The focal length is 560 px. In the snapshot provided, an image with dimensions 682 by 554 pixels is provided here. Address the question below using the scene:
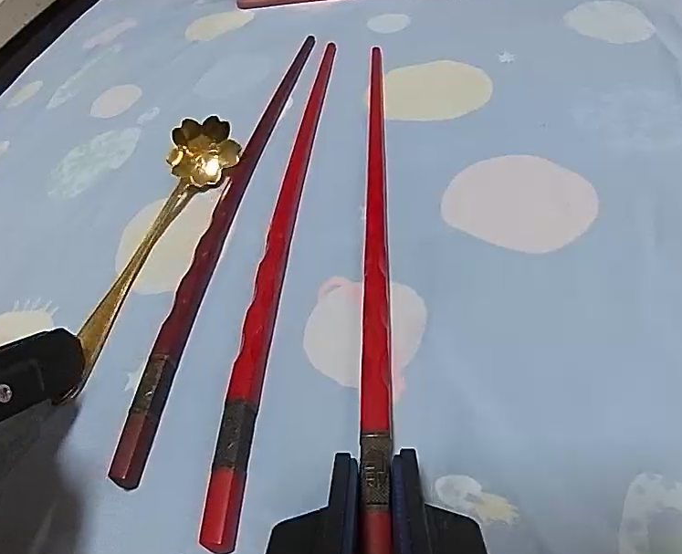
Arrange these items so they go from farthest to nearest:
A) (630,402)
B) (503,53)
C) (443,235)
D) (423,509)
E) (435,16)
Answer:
1. (435,16)
2. (503,53)
3. (443,235)
4. (630,402)
5. (423,509)

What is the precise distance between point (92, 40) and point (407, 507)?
428mm

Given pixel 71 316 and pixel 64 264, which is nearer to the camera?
pixel 71 316

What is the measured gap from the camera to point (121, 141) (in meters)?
0.259

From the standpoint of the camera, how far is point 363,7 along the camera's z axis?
30.3 cm

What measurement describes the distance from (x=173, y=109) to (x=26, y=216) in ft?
0.291

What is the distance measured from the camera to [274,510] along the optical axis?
12.4 centimetres

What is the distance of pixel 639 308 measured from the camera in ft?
0.447

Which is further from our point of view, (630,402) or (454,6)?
(454,6)

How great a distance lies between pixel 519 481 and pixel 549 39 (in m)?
0.212

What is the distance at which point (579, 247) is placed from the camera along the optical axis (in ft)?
0.505

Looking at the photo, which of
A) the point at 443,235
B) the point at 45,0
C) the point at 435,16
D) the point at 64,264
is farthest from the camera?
the point at 45,0

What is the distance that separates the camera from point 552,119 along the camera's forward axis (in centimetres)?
19.7

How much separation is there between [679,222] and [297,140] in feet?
0.472

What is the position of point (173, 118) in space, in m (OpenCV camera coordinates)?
(-0.082, -0.078, 0.261)

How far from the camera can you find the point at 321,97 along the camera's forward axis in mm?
239

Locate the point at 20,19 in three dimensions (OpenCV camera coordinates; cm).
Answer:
(-32.5, -26.7, 46.4)

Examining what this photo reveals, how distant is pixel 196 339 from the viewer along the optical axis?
0.542ft

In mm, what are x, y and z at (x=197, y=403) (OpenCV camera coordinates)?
(-40, 34, 150)

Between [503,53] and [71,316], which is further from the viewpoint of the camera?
[503,53]

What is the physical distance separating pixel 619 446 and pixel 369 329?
0.234ft

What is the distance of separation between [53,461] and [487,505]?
124 millimetres

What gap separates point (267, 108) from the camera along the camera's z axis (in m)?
0.243
